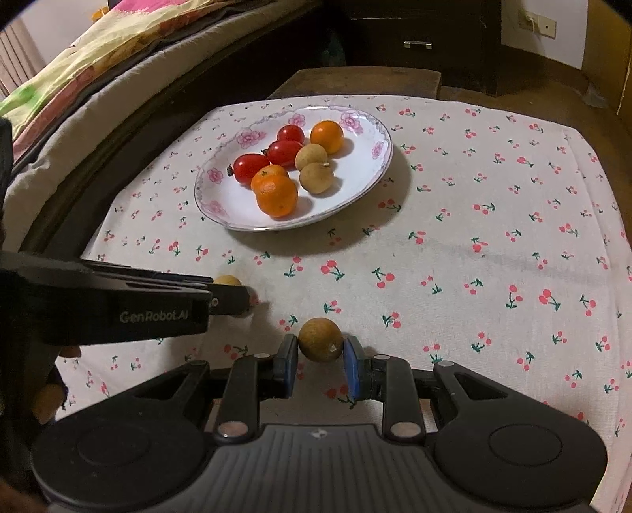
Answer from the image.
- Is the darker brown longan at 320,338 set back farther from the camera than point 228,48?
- no
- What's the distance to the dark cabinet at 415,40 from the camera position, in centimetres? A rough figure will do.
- approx. 69 cm
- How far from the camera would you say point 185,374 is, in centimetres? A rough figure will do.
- approx. 8 cm
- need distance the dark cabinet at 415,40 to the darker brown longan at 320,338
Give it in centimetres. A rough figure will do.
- approx. 101 cm
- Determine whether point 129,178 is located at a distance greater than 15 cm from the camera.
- yes
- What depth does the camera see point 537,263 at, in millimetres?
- approx. 173 mm
